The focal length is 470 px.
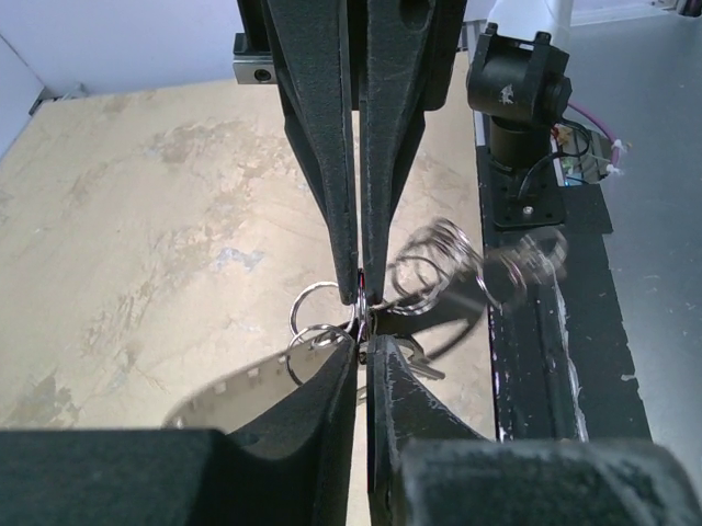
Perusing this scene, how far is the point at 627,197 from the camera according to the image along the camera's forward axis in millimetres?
450

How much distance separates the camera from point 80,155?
72.0cm

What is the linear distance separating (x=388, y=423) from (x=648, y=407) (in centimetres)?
34.9

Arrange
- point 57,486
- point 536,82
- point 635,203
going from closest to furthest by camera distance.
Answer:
point 57,486 < point 536,82 < point 635,203

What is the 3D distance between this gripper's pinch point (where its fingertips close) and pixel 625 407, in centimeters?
29.6

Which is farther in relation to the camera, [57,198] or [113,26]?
[113,26]

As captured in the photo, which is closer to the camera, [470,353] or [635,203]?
[470,353]

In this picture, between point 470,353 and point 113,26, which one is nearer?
point 470,353

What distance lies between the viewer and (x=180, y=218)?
1.938 feet

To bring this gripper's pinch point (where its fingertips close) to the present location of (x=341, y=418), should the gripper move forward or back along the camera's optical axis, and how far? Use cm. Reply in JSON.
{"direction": "back", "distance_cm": 5.6}

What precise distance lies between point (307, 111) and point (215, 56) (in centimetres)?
75.0

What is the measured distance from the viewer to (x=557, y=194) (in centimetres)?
46.7

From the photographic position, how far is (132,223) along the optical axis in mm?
607

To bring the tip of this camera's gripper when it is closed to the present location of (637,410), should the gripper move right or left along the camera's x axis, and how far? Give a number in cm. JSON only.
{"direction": "right", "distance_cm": 21.4}

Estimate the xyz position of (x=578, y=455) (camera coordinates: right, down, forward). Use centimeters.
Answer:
(1.6, 1.4, 3.2)

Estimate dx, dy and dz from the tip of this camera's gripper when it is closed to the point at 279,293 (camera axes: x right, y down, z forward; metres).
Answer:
(-0.078, 0.005, 0.343)

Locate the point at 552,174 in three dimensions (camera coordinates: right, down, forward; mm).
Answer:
(213, -93, 480)

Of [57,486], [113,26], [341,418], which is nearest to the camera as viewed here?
[57,486]

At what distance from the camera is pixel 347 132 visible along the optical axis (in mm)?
124

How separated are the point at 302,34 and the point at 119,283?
50.6cm

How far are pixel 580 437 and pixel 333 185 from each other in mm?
316

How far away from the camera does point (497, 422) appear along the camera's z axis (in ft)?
1.209

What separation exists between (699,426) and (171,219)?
574 millimetres

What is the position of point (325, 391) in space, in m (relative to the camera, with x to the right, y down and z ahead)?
(-0.005, 0.027, 0.098)

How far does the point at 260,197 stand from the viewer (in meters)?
0.579

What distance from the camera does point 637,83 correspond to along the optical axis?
0.539 metres

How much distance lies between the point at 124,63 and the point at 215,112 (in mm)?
238
